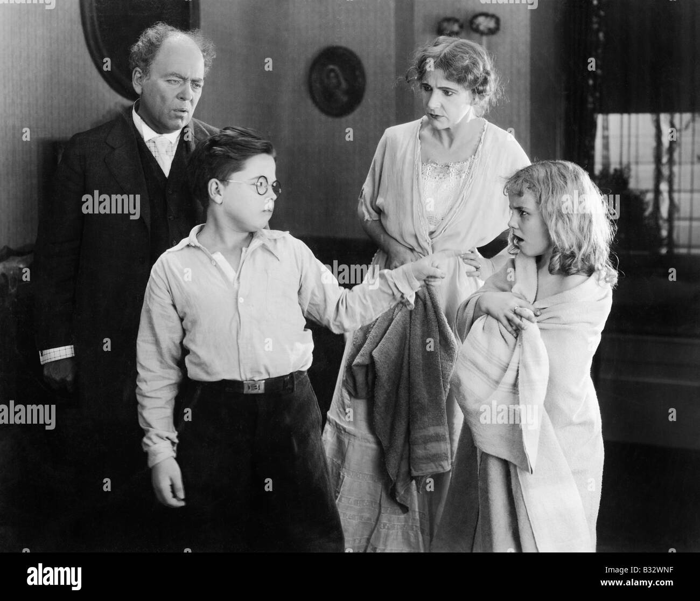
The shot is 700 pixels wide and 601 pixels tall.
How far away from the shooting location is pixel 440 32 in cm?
272

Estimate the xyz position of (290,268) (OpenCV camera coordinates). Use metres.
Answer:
(-0.19, -0.10, 2.59)

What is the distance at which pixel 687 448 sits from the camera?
2873mm

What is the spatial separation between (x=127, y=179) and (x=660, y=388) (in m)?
1.99

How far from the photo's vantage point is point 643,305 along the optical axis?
111 inches

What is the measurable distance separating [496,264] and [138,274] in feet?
3.93

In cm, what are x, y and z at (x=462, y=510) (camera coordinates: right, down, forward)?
(37, 68, 261)

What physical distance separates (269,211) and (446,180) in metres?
0.59

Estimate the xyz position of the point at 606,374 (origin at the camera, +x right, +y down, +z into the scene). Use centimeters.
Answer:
(90, 26, 281)

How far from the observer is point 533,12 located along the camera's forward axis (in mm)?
2748

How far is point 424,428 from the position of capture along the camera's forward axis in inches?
104

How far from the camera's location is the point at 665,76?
2795 mm

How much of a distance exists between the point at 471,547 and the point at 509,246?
99 cm

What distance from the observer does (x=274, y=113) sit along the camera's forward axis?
272 centimetres

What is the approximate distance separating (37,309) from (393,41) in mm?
1526

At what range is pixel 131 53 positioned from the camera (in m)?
2.69

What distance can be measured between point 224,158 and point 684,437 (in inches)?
74.3

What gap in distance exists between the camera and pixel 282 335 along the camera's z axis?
8.40 feet
